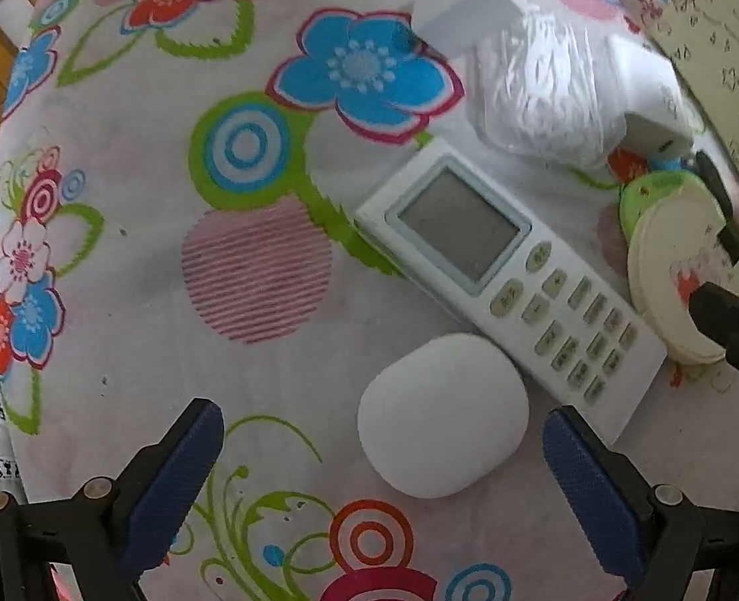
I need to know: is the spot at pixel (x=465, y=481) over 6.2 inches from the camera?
no
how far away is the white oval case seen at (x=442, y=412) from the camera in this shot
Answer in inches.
4.8
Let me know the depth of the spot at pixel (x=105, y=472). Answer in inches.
5.0
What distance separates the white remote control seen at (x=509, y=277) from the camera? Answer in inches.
5.1
